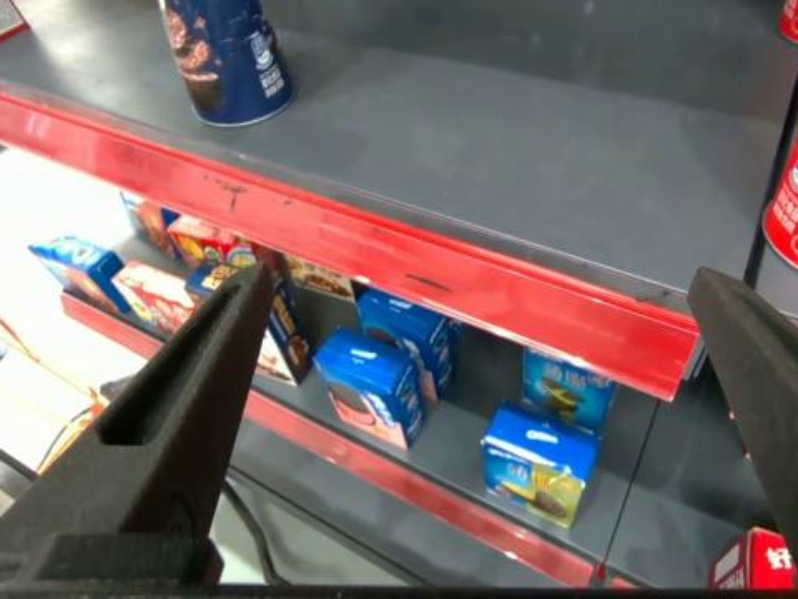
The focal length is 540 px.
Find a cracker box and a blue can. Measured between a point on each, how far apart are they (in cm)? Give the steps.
Cracker box: pixel (366, 368), depth ≈ 57.0 cm
Blue can: pixel (221, 35), depth ≈ 29.8 cm
Difference across the image ≈ 22.2 cm
Depth difference = 57.0 − 29.8 = 27.2 cm
Straight-line distance = √(difference across the image² + depth difference²) = √(22.2² + 27.2²) = 35.1 cm
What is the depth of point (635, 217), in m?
0.259
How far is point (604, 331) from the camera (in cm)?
25.2
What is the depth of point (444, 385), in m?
0.680
